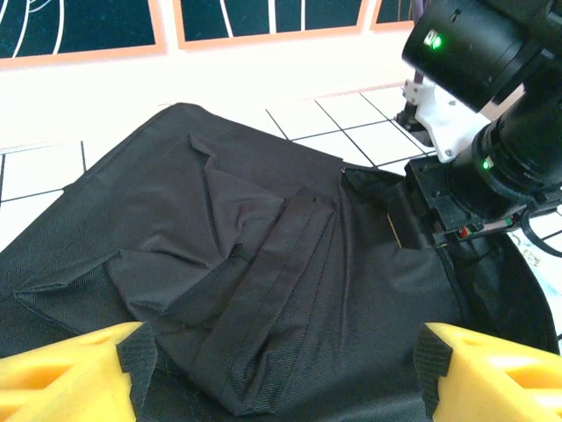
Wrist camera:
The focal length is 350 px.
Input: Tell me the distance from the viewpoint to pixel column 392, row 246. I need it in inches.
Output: It's 14.3in away.
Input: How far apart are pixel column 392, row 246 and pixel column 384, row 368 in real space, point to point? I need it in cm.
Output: They're about 13.1cm apart.
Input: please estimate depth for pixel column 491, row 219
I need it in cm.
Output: About 25.0cm from the camera.
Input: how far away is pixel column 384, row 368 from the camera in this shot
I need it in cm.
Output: I'd say 27.2cm.
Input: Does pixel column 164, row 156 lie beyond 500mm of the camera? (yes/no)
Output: no
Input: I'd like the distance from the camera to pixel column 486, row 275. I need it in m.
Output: About 0.309m from the camera.
